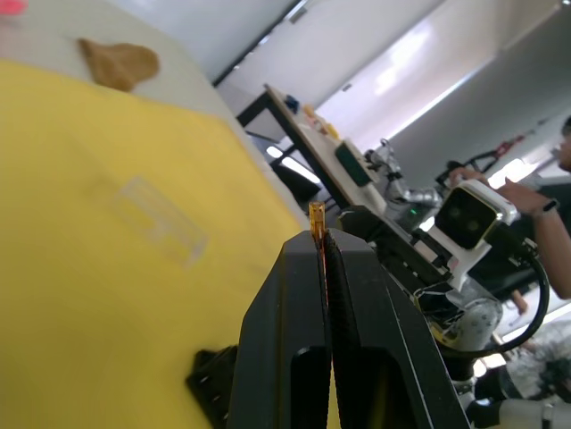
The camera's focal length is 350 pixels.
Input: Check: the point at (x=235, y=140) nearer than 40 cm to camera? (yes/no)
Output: No
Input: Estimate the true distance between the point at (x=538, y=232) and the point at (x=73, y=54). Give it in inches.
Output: Roughly 45.4 in
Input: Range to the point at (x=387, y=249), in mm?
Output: Roughly 273 mm
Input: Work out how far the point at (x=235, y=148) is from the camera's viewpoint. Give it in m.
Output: Roughly 0.702 m
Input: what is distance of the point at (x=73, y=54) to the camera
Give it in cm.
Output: Roughly 45.5 cm
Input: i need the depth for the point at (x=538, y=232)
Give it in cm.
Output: Roughly 98.6 cm
